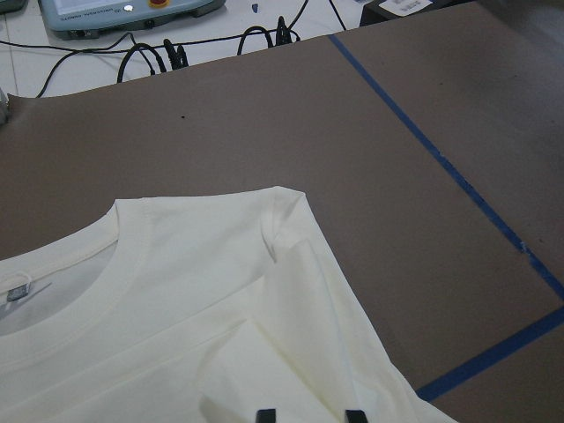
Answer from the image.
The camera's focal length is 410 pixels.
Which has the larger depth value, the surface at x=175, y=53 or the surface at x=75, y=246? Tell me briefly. Looks like the surface at x=175, y=53.
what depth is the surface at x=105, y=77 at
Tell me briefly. About 61.3 centimeters from the camera.
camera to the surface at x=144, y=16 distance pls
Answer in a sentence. It's roughly 66.5 centimeters from the lens.
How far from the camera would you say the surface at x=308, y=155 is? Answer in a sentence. I'd estimate 39.7 centimeters.
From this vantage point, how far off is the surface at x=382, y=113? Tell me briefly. Somewhere near 43.9 centimeters.
